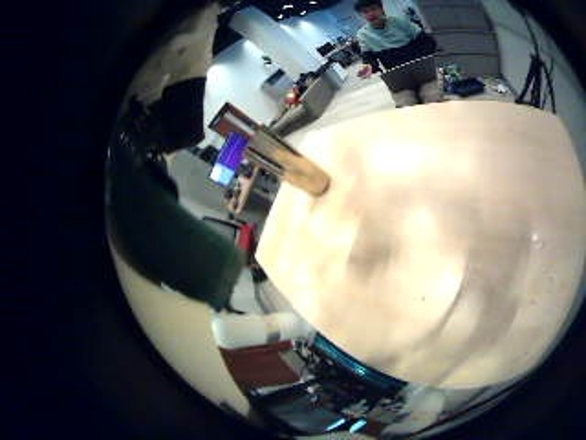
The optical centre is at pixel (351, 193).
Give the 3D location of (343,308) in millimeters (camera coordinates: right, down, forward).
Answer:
(-21, 280, 272)

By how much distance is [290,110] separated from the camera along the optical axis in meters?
2.772

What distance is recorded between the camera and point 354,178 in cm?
42.7

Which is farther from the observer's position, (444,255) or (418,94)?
(418,94)

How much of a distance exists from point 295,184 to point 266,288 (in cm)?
198.8

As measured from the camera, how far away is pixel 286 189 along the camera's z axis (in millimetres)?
644

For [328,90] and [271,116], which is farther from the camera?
[271,116]

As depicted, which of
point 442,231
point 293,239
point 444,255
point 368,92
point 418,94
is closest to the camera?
point 444,255

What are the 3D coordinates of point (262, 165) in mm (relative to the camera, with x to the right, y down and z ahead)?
(-239, -74, 324)

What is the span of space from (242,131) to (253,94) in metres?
1.044

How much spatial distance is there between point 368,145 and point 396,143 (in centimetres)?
9.8

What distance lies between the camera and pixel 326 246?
0.377 meters

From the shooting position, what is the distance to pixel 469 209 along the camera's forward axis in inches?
8.75

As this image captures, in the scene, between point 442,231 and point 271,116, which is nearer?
point 442,231

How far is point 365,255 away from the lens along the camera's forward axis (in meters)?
0.307

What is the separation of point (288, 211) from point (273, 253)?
0.636ft

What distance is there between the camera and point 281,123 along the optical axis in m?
2.834

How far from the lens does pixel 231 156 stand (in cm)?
138.4

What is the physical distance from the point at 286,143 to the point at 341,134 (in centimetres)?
29.1

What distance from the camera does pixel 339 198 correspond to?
0.427m

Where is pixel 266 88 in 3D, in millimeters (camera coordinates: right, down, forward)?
(-2269, -2777, 2677)

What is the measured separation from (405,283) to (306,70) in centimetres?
378.9

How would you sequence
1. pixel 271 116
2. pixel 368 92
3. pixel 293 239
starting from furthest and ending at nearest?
pixel 271 116
pixel 368 92
pixel 293 239
